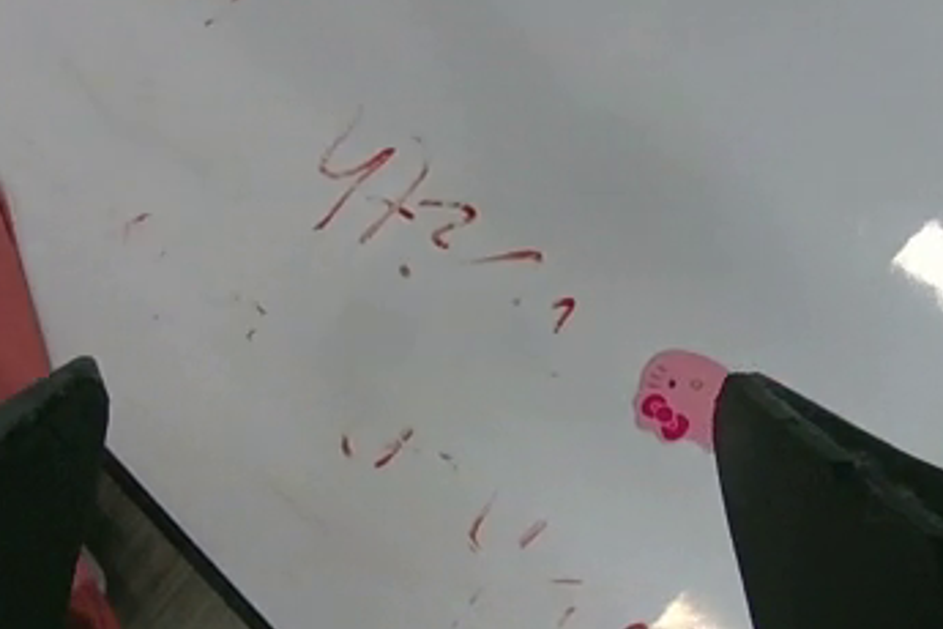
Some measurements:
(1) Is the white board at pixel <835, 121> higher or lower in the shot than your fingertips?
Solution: higher
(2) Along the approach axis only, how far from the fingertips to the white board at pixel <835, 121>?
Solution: 11.9 cm
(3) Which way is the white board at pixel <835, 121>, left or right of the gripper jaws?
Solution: right
